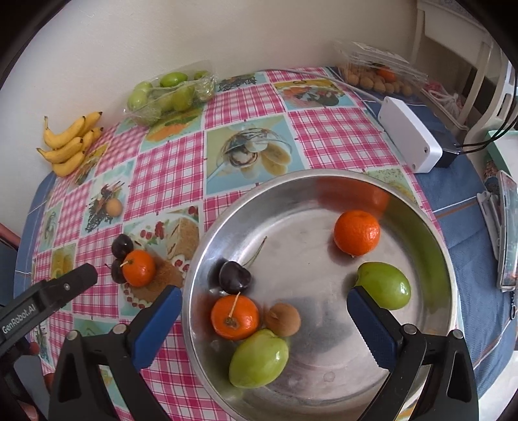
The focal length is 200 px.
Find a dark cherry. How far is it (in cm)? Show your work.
Position in the image: (234, 277)
Opposite edges: (220, 269), (247, 288)
Size in the image = sqrt((247 - 220)^2 + (288 - 269)^2) = 33 px
Actual size: about 2.7 cm
Depth = focal length * actual size / size in the image = 200 * 2.7 / 33 = 16.4 cm
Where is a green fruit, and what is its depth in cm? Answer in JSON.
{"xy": [258, 361], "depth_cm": 11.3}
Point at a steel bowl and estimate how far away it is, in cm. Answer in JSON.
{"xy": [332, 376], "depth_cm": 12.8}
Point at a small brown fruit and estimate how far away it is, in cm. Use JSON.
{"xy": [283, 317], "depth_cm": 13.5}
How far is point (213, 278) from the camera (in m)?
0.16
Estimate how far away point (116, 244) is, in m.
0.18
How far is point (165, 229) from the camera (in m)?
0.21
